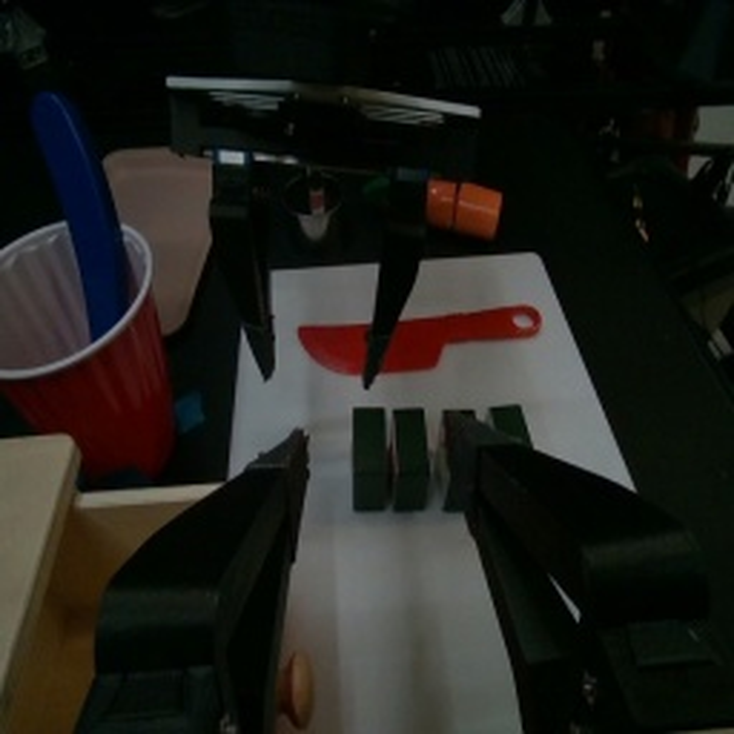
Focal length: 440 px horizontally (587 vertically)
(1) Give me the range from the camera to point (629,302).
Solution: About 34.4 cm.
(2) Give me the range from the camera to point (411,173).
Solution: About 18.9 cm.
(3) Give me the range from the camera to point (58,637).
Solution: About 21.1 cm.
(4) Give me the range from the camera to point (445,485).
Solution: About 24.5 cm.
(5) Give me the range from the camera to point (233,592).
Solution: About 7.8 cm.
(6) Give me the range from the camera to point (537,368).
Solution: About 30.8 cm.
